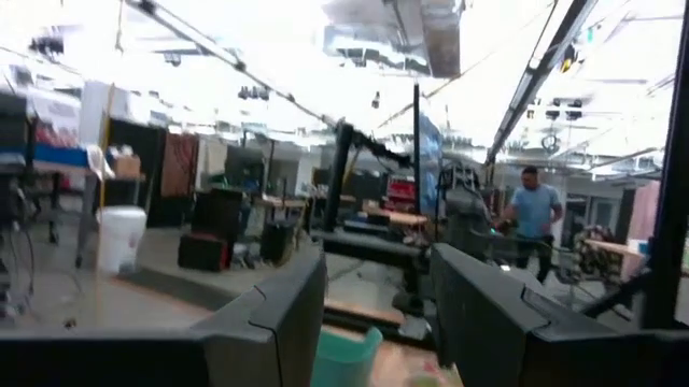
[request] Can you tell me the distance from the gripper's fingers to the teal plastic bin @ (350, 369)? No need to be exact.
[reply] ~410 mm
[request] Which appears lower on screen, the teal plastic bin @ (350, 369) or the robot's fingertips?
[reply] the teal plastic bin @ (350, 369)
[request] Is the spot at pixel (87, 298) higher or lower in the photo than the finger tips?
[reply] lower
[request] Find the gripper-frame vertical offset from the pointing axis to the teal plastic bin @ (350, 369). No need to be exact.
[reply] down: 318 mm
